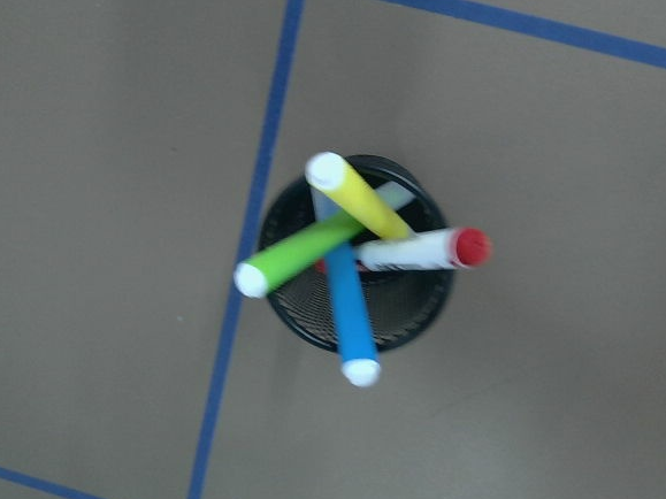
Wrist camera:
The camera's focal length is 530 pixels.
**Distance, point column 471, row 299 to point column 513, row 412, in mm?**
Around 82 mm, point to point.

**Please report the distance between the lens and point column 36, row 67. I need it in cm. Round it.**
It's about 31 cm away.

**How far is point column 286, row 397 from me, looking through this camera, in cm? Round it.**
The camera is 35 cm from point column 286, row 397.

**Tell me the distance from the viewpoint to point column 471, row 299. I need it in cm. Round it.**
The camera is 32 cm from point column 471, row 299.

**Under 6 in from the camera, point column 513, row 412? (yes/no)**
no

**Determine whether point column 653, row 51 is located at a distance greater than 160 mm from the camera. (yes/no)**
yes

